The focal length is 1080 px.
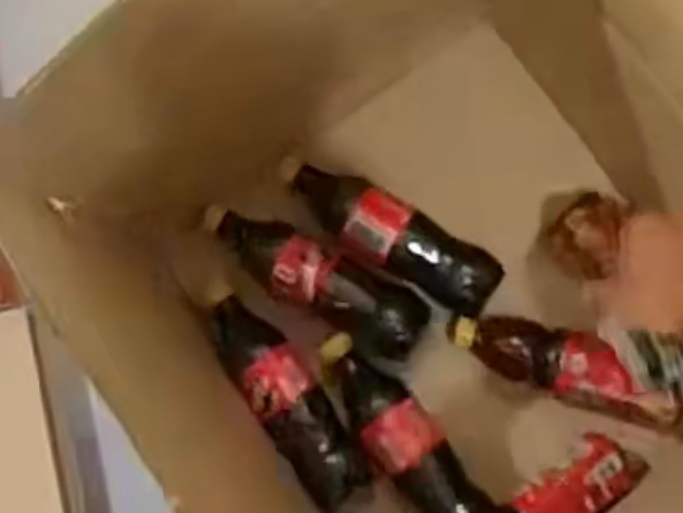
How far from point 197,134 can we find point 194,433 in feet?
0.815

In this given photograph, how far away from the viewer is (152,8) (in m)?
0.598

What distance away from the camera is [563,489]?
34.06 inches

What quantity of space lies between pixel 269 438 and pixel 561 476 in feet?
0.789

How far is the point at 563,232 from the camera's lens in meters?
0.889

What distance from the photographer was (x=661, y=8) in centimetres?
62.7

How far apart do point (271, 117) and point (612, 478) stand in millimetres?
398

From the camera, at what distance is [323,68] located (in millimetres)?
890

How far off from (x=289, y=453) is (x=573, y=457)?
0.236 metres

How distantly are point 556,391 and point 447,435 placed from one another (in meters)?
0.103

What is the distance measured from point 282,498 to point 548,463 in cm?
22.4

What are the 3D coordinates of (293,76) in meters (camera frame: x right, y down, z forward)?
(-0.039, -0.147, 0.881)

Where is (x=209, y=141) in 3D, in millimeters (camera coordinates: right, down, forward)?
(-108, -94, 880)

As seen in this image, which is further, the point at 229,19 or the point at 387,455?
the point at 387,455

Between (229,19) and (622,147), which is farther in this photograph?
(622,147)

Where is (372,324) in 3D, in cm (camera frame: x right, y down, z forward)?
(2.6, 5.8, 92.5)

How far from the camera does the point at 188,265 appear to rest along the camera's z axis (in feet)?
2.926

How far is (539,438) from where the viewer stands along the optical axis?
0.911 meters

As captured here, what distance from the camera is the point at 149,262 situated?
0.879m

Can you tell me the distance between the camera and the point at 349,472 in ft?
2.994
